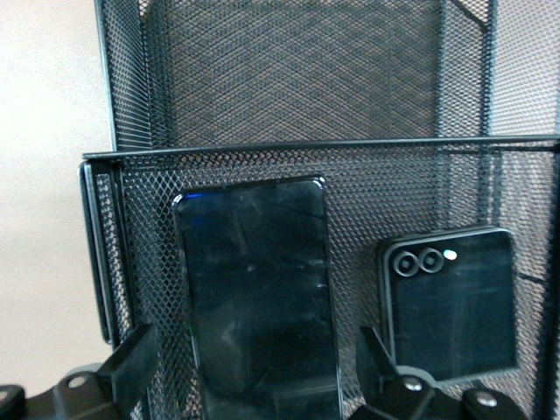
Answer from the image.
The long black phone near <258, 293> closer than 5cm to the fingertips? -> yes
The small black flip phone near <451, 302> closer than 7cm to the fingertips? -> no
